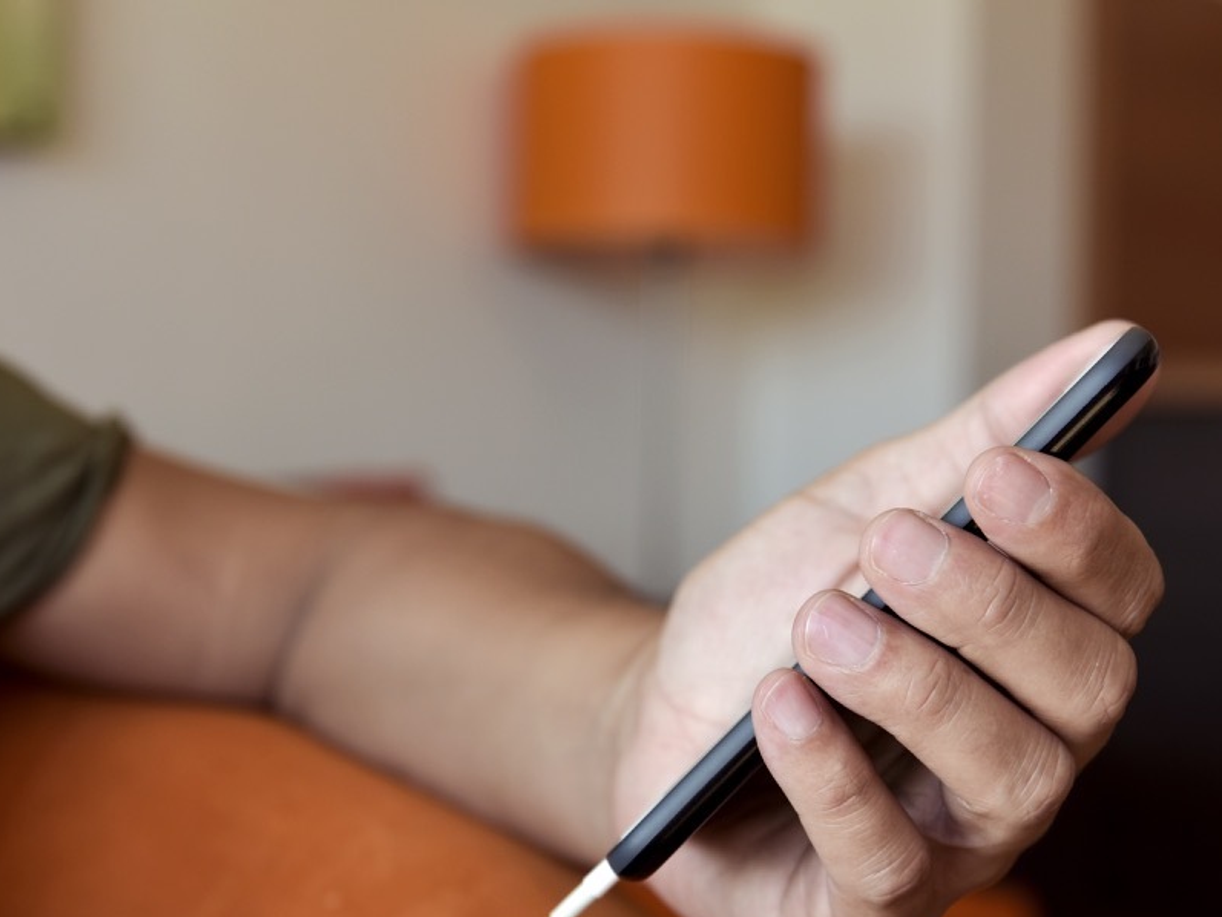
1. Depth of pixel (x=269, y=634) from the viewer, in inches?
The depth is 26.4 in.
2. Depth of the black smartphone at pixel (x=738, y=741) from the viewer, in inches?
The depth is 19.3 in.
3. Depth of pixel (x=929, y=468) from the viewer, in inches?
The depth is 20.0 in.
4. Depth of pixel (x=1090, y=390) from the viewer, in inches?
The depth is 18.3 in.
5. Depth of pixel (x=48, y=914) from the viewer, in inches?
The depth is 24.1 in.
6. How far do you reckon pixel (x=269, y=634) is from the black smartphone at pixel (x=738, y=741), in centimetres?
Somewhere around 20.8 cm.
